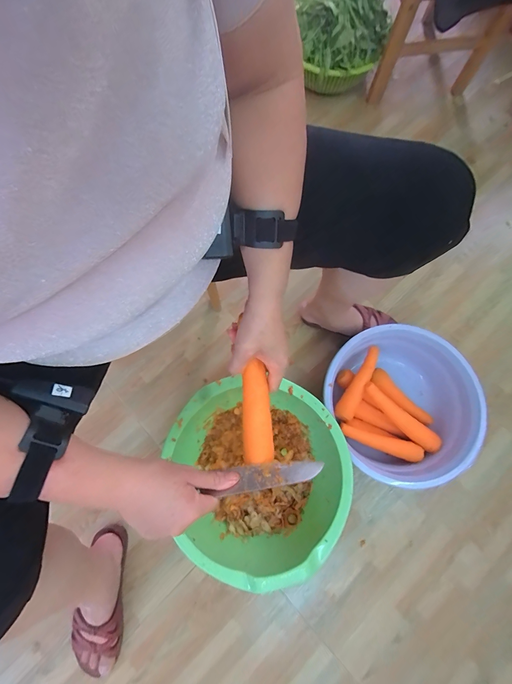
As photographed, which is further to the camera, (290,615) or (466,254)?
(466,254)

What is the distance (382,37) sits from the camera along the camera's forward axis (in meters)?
0.76

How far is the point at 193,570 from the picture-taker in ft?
2.05

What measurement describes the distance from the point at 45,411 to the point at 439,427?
68.5cm

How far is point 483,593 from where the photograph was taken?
23.17 inches

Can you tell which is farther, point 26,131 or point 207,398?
point 207,398

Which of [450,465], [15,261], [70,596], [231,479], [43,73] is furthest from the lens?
[450,465]

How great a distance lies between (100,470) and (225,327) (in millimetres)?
475

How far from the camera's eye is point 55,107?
0.12 m

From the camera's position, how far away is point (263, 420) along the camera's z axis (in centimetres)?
36.9

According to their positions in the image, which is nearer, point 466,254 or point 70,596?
point 70,596

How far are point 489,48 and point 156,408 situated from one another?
45.45 inches

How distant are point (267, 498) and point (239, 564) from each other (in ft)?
0.41

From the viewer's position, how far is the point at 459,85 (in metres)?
0.81

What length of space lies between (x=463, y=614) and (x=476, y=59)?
4.081 ft

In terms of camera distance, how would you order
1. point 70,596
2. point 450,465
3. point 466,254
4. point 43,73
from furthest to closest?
point 466,254 > point 450,465 > point 70,596 > point 43,73

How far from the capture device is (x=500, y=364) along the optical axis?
69.2 cm

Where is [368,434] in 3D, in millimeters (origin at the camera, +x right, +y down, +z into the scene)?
(228, 188, 612)

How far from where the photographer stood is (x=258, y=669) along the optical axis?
574 mm

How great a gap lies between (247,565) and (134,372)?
44.7 centimetres

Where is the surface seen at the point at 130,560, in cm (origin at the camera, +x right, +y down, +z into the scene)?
(-26.0, 45.2, 62.6)

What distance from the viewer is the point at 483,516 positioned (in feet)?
2.08

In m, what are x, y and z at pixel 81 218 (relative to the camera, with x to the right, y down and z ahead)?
(-0.092, -0.065, 0.159)
